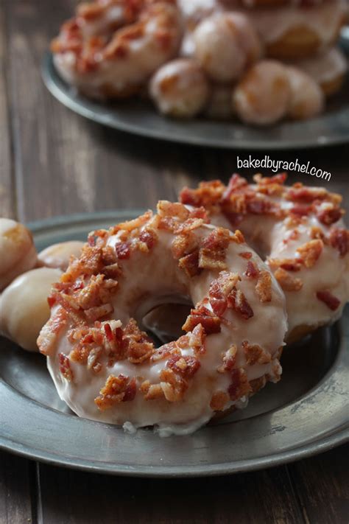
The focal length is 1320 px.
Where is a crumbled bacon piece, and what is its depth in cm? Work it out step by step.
Pixel: (214, 250)
Opposite edges: (207, 268), (222, 228)
Size in the image = sqrt((222 - 207)^2 + (268 - 228)^2) = 43 px
Actual size: about 1.6 cm
Depth = focal length * actual size / size in the image = 1320 * 1.6 / 43 = 49.1 cm
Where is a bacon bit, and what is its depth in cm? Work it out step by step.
Pixel: (51, 332)
Opposite edges: (42, 353), (62, 308)
Size in the image = sqrt((62 - 42)^2 + (353 - 308)^2) = 49 px
Actual size: about 1.8 cm
Depth = focal length * actual size / size in the image = 1320 * 1.8 / 49 = 48.5 cm
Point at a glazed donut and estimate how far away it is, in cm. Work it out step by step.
Pixel: (185, 362)
Opposite edges: (48, 360), (278, 287)
Size in the image = sqrt((278 - 48)^2 + (360 - 287)^2) = 241 px
Actual size: about 8.4 cm
Depth = focal length * actual size / size in the image = 1320 * 8.4 / 241 = 46.0 cm
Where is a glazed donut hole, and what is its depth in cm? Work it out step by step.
Pixel: (226, 46)
Opposite edges: (220, 81), (231, 12)
Size in the image = sqrt((231 - 220)^2 + (81 - 12)^2) = 70 px
Actual size: about 3.8 cm
Depth = focal length * actual size / size in the image = 1320 * 3.8 / 70 = 71.7 cm
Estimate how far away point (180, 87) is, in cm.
73.5
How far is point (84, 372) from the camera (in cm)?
45.9
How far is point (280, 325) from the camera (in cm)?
46.4
